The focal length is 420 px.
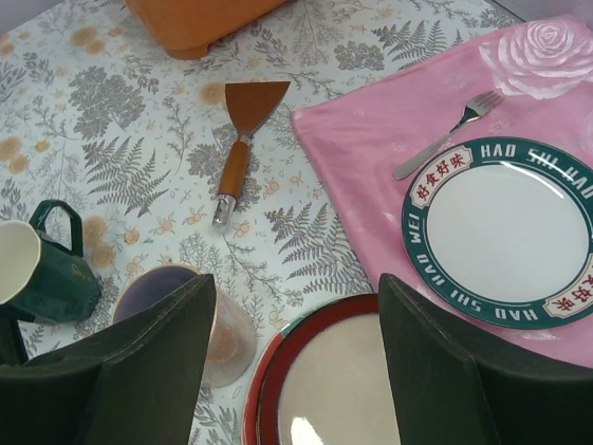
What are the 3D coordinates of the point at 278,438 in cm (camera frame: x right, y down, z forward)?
(-1.5, 17.9, 34.0)

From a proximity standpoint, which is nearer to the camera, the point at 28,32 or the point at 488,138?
the point at 488,138

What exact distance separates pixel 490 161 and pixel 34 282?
1.479 ft

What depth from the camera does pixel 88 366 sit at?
68mm

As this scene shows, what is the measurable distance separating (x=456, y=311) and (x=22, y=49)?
76.0 cm

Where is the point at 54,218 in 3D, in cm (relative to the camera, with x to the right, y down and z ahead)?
(-30.2, -0.5, 51.6)

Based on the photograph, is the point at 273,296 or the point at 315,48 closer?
the point at 273,296

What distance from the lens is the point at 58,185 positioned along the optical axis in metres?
0.538

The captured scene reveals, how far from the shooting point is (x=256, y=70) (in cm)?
56.5

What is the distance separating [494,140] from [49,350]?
522 millimetres

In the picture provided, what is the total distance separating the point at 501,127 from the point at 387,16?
0.765ft

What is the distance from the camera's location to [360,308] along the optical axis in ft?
1.208

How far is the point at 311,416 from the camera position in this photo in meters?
0.346

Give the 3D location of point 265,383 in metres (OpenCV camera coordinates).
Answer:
(-0.027, 0.139, 0.356)

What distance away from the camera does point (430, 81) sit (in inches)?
19.36

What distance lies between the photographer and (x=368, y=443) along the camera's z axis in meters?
0.328

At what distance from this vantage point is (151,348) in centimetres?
8.6

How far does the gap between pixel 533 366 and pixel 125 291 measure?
31.0 centimetres

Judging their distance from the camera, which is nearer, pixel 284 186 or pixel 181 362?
pixel 181 362

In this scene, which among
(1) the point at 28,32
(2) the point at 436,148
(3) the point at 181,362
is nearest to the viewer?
(3) the point at 181,362

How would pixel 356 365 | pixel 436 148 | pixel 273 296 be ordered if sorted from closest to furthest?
pixel 356 365 < pixel 273 296 < pixel 436 148

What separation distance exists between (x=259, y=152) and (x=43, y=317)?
11.23 inches

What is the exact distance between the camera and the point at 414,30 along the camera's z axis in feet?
1.802
